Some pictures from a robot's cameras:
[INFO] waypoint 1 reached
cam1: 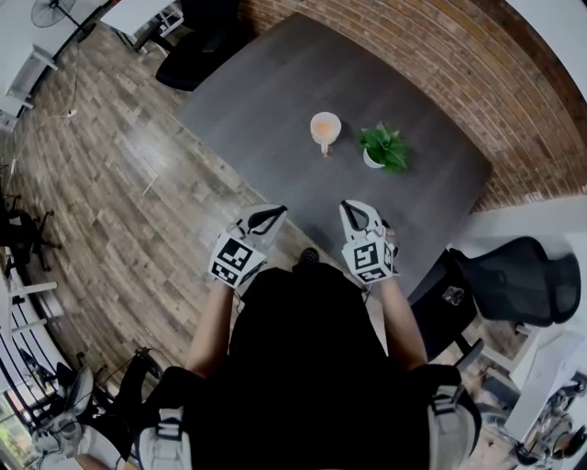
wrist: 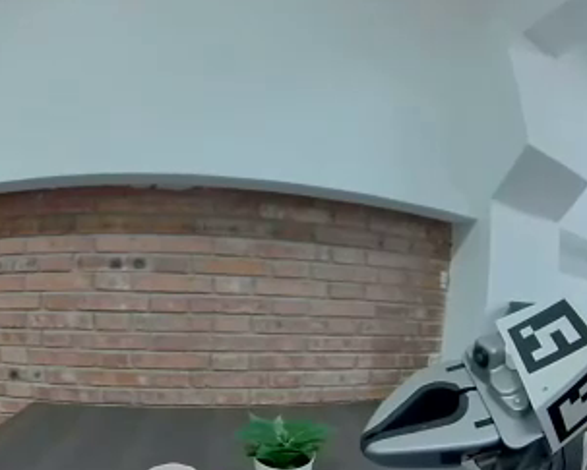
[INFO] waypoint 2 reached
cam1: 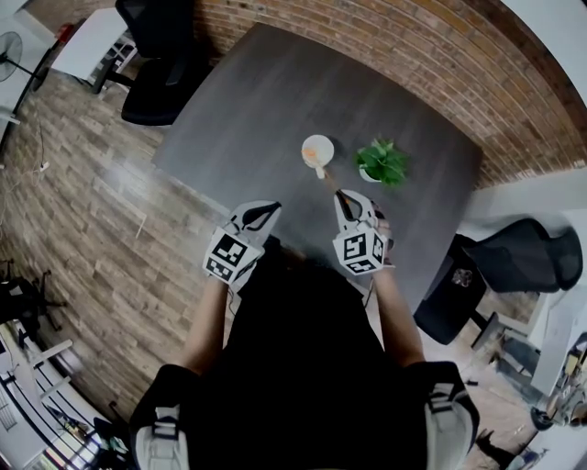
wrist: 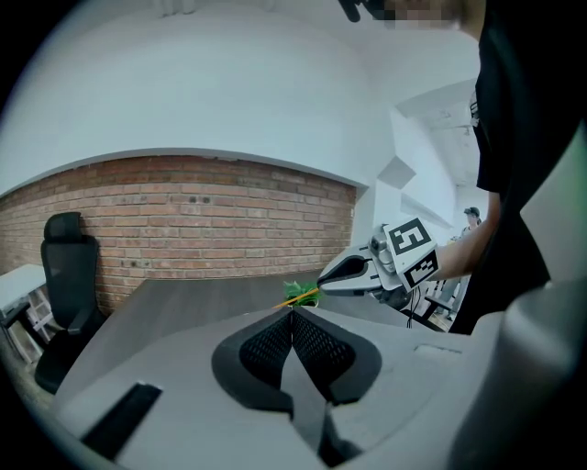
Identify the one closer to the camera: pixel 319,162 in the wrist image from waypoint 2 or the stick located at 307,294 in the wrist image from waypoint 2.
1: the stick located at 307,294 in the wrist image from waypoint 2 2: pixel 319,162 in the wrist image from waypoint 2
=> 1
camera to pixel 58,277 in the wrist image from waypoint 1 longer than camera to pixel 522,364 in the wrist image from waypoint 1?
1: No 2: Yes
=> 2
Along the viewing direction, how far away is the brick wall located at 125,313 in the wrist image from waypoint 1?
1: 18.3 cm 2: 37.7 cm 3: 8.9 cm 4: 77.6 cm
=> 4
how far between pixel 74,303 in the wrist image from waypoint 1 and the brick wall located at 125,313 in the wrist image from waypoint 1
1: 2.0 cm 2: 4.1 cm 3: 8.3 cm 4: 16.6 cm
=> 4
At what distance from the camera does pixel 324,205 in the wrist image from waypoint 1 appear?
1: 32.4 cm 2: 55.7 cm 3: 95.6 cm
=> 3
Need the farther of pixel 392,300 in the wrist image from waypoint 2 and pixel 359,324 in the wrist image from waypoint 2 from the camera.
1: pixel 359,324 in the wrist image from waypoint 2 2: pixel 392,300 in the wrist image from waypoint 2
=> 2
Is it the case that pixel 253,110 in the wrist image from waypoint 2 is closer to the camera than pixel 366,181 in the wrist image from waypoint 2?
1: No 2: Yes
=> 2
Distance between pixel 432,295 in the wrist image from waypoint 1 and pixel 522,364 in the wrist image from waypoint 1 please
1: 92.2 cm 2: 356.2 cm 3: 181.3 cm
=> 1
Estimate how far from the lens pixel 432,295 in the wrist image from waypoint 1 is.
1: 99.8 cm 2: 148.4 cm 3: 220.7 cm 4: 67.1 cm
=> 1
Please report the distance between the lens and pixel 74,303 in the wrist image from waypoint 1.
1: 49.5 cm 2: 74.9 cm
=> 2
